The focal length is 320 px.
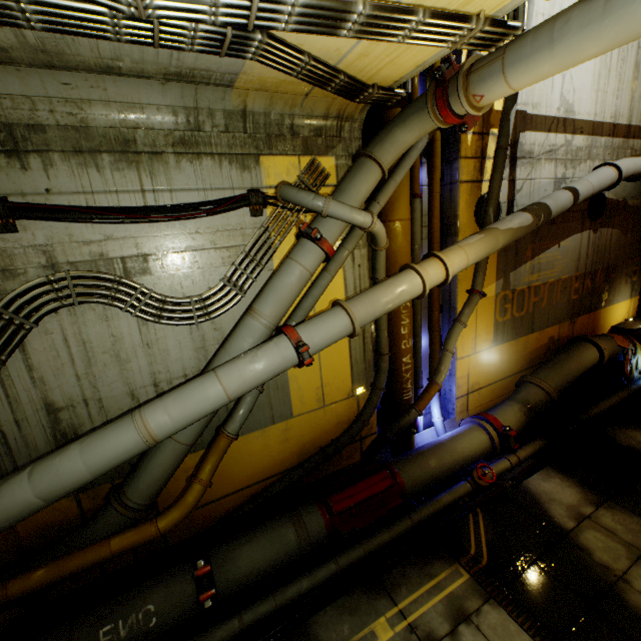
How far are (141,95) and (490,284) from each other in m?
7.69

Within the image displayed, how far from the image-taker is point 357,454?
693 centimetres

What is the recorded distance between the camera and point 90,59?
10.7 ft

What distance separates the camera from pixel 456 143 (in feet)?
21.7

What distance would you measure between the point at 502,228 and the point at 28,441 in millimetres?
8101

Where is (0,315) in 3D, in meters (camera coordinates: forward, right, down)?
(3.83, -3.83, -0.05)

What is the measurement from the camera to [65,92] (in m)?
3.64

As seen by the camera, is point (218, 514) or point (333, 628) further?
point (218, 514)

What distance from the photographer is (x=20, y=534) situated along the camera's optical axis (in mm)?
4398

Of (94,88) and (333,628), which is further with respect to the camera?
(333,628)

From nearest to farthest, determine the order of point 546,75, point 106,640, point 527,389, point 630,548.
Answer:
point 546,75, point 106,640, point 630,548, point 527,389

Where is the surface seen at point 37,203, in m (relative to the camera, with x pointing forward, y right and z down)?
(3.79, -3.35, -1.38)

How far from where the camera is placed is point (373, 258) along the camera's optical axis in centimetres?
588

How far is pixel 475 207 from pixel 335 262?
3929mm

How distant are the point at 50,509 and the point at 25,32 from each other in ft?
18.3

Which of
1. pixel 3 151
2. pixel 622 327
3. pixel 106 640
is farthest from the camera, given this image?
pixel 622 327

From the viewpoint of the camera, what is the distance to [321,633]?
14.3ft

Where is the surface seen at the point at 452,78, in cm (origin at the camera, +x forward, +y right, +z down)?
(408, 168, -308)

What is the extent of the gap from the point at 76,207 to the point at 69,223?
0.76ft

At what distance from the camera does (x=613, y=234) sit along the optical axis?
32.9 feet

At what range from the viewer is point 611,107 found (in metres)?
8.69

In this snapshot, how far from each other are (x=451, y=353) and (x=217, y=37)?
642 cm

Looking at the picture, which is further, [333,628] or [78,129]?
[333,628]
